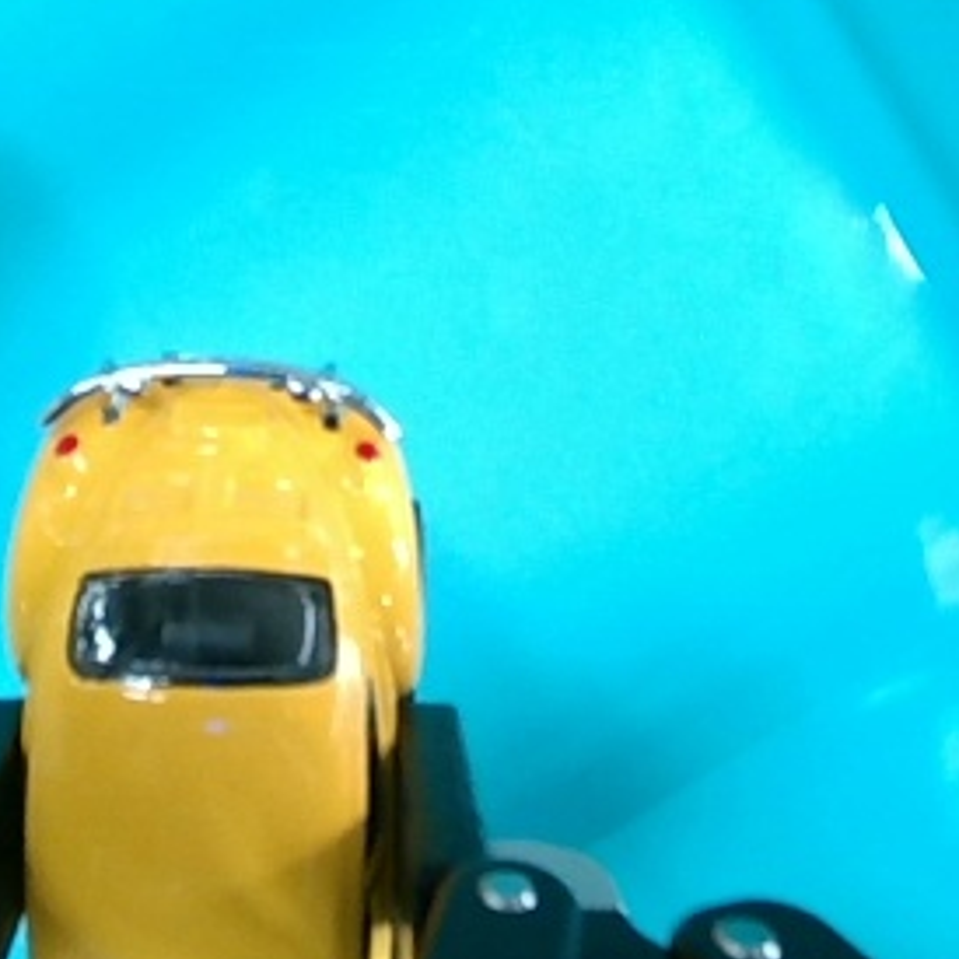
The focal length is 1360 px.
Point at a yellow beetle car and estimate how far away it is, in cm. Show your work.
Position in the image: (211, 589)
Endpoints: (26, 741), (393, 741)
Apparent size = 393 - 26 = 367 px
Physical size ≈ 3.8 cm
Distance from the camera = focal length × physical size / apparent size = 1360 × 3.8 / 367 = 14.1 cm
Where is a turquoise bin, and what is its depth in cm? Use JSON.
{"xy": [617, 19], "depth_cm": 28.9}
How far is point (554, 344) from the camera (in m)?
0.300
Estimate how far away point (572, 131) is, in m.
0.293
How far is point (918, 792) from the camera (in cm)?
27.2
